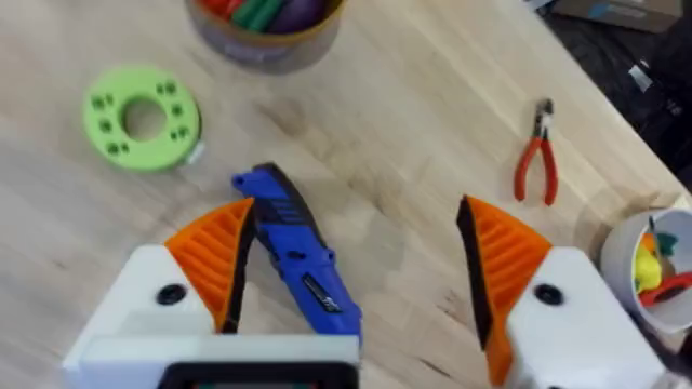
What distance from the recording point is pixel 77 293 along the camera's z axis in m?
0.346

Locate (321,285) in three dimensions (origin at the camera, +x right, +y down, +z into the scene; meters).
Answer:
(-0.027, 0.089, 0.360)

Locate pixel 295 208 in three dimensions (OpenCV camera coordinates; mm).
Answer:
(-50, 18, 359)

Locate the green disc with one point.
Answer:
[142, 117]

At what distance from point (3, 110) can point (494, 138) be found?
48.5cm

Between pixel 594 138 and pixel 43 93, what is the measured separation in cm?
62.0

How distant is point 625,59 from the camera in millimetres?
1615

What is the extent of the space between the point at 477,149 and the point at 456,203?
70mm

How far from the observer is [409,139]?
44.4cm

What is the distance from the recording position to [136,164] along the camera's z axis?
0.337 meters

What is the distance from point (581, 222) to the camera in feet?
1.733

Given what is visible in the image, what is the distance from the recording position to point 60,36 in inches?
13.12

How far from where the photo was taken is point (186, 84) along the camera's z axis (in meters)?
0.367

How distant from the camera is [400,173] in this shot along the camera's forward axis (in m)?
0.441

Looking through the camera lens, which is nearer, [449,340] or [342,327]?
[342,327]

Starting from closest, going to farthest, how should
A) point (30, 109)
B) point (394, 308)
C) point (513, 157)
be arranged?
point (30, 109) < point (394, 308) < point (513, 157)

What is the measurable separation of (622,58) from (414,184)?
5.386 feet

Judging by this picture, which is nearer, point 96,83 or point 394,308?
point 96,83
